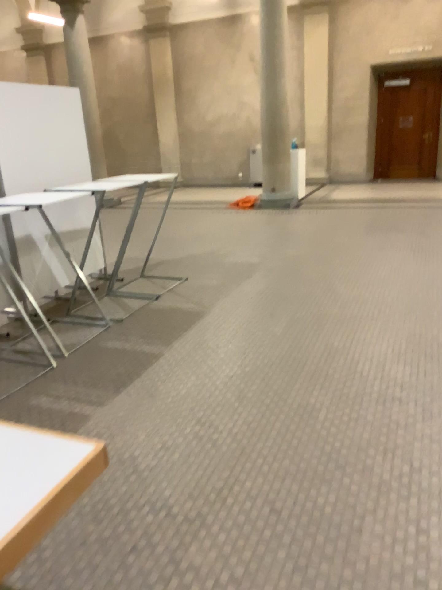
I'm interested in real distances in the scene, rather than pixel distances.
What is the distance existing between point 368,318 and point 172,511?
238 cm

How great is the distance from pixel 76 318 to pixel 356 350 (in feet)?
7.70

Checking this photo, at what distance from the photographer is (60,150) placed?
4508mm

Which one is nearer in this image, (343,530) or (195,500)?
(343,530)

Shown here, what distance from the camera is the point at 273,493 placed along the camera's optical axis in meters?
2.07

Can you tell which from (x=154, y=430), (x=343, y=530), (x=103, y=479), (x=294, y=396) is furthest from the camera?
(x=294, y=396)

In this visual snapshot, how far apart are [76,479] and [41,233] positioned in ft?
11.5

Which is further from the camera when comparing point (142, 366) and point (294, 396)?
point (142, 366)

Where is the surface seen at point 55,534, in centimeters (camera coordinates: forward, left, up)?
(195, 66, -99)

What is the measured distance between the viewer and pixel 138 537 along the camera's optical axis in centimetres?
187

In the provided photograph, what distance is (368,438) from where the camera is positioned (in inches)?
94.7

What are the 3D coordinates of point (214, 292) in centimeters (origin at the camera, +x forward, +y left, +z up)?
(462, 6, -4)

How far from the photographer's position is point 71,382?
3.09m

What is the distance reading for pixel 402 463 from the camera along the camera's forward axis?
219 centimetres

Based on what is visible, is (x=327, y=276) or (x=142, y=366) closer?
(x=142, y=366)

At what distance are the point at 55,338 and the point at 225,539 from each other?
2178 millimetres

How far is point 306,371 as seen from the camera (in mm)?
3102

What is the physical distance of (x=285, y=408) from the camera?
270 centimetres

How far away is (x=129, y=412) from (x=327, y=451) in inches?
43.4

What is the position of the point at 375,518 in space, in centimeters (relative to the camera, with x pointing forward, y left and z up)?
(190, -61, -90)

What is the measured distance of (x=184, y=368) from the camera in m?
3.20

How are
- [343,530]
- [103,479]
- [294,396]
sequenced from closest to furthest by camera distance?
[343,530] → [103,479] → [294,396]

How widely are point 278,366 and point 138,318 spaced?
4.83 feet
